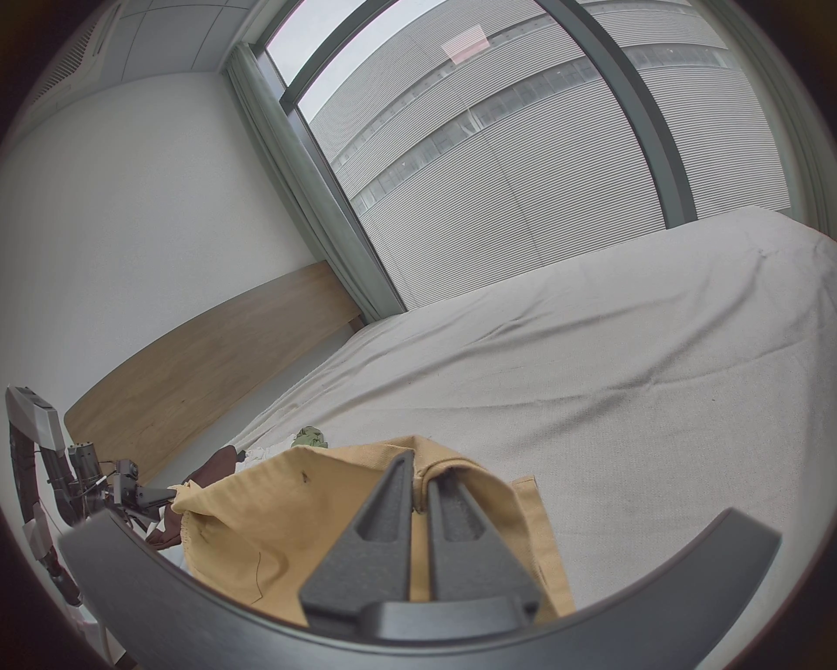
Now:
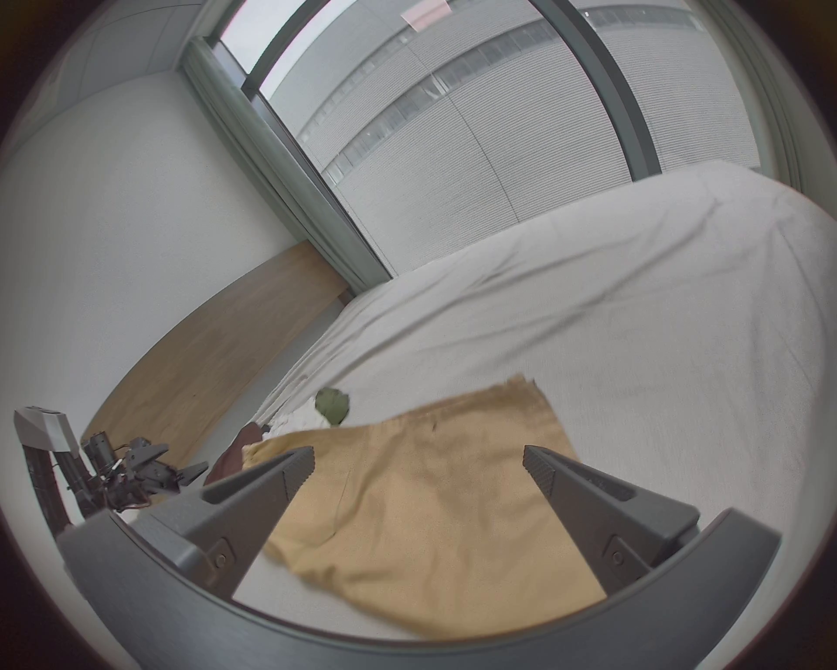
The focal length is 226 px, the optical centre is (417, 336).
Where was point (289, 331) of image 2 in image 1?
[292, 351]
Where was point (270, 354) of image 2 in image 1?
[268, 372]
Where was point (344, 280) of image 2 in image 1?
[357, 306]
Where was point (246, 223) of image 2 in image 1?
[267, 236]
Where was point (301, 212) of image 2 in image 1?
[323, 233]
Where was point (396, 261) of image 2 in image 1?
[413, 293]
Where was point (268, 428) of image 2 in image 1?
[243, 457]
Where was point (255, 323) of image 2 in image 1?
[258, 338]
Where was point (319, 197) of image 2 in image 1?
[342, 219]
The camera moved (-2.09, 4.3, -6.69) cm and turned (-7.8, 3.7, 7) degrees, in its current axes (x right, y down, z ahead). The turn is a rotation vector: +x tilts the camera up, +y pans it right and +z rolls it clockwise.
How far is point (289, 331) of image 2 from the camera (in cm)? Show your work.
Same point in image 1: (292, 351)
Lens distortion: too large to triangulate
Estimated depth ≈ 101.0 cm
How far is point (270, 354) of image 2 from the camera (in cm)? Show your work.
Same point in image 1: (268, 372)
Lens distortion: too large to triangulate
Estimated depth ≈ 91.2 cm
